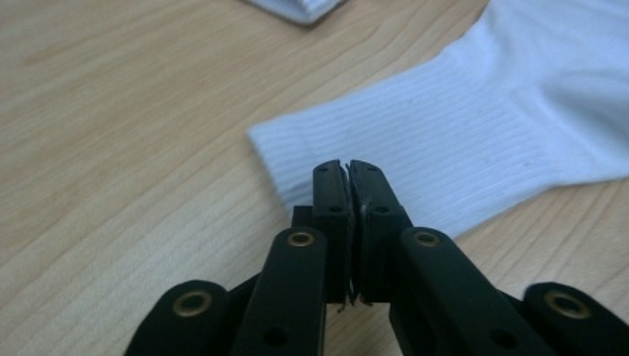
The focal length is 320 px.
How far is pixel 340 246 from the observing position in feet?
0.243

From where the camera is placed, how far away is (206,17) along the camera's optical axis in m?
0.166

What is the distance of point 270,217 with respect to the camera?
0.385 ft

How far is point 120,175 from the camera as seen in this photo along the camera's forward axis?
0.129 metres

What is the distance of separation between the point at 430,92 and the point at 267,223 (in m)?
0.086

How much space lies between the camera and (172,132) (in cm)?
13.6

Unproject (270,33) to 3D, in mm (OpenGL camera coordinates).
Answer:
(-21, 72, -159)

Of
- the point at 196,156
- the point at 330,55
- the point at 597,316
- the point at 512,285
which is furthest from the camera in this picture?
the point at 330,55

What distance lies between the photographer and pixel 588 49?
0.138 metres

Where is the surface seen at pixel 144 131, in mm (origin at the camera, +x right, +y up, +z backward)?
(-72, 20, -137)

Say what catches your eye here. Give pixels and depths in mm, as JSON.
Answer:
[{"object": "ribbed cuff", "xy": [416, 141], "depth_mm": 116}]

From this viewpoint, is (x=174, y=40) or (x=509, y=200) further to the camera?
(x=174, y=40)

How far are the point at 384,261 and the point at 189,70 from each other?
0.422 ft

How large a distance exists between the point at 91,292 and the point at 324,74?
0.408 ft

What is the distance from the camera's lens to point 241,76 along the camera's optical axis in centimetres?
14.8

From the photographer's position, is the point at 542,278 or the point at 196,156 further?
the point at 196,156

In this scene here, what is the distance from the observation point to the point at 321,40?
15.5cm

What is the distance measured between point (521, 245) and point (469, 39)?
96mm
